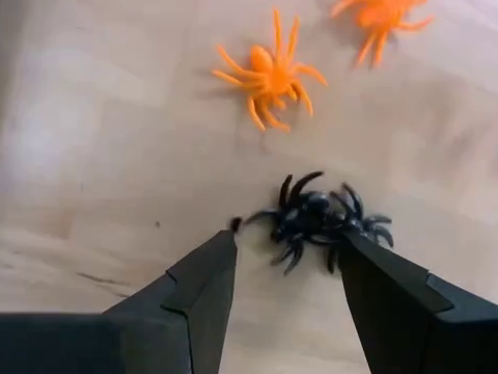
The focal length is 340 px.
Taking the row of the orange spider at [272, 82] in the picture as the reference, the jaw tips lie below it.
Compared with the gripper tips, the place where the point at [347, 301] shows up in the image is lower.
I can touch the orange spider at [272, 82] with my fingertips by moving 0.01 metres left, 0.05 metres up and 0.01 metres forward.
